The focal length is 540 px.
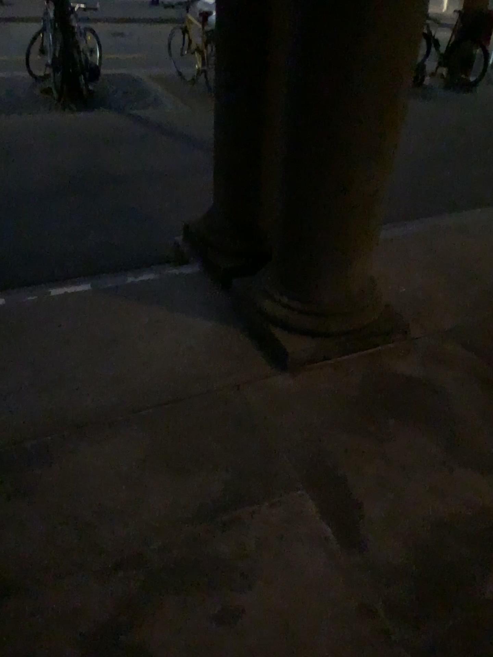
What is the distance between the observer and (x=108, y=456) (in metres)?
1.72

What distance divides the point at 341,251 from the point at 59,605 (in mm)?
1439

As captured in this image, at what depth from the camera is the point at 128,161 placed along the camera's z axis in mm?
4578

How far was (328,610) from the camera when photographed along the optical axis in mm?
1361

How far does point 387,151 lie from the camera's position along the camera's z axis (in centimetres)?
185

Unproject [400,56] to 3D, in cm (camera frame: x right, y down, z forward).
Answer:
(47, -81, 165)

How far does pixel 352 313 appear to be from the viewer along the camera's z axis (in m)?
2.18

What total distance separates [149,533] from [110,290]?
1337 mm

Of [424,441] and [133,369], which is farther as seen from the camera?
[133,369]

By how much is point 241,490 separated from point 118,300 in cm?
118

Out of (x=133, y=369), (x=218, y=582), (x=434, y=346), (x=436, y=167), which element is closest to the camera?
(x=218, y=582)

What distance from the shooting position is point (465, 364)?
219 cm

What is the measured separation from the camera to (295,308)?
2.14 meters

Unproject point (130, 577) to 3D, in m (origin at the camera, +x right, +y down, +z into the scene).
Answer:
(-0.30, 0.66, 1.40)

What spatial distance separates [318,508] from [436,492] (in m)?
0.38

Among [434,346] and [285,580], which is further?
[434,346]

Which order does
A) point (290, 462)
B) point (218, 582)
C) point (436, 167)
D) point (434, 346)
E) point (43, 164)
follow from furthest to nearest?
point (436, 167), point (43, 164), point (434, 346), point (290, 462), point (218, 582)

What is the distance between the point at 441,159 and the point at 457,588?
437 centimetres

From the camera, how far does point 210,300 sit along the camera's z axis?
2.52 metres

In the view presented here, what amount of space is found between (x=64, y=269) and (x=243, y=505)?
6.17 feet

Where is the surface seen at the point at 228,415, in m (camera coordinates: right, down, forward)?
(-0.06, 0.33, 1.90)

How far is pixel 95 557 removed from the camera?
4.74 feet

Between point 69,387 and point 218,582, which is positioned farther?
point 69,387
